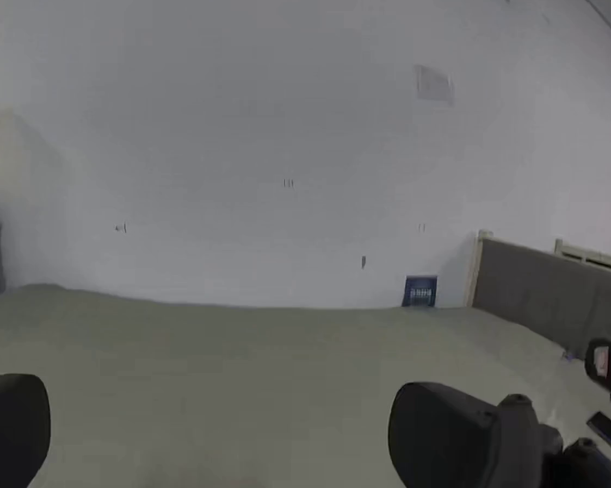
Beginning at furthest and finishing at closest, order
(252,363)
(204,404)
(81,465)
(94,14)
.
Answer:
(94,14), (252,363), (204,404), (81,465)

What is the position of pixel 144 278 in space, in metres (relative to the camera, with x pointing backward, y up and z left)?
(-1.080, -0.140, 0.617)

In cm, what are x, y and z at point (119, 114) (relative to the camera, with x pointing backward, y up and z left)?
(-96.3, 51.2, 69.0)

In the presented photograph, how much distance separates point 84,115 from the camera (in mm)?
925

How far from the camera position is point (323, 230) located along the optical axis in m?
1.220

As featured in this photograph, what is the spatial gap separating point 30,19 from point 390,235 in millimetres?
1938

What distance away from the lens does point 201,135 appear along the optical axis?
105.6 cm

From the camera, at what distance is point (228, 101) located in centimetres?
106.1

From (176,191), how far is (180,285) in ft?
1.213

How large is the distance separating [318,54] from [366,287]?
3.212 ft

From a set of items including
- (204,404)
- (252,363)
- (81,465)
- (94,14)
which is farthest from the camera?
(94,14)

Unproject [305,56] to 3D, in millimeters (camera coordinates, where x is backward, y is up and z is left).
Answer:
(-1102, 747, -39)

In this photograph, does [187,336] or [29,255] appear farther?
[29,255]

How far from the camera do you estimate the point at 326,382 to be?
68.1 cm

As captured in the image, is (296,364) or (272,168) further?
(272,168)

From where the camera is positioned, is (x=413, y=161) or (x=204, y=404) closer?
(x=204, y=404)

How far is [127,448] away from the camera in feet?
1.194

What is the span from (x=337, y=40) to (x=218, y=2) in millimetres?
515

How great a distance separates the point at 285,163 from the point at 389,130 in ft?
1.558

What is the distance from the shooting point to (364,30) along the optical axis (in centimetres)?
114.2

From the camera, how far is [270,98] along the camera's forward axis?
3.594 ft

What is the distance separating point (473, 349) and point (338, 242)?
0.646m

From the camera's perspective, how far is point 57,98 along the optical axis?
0.878 metres
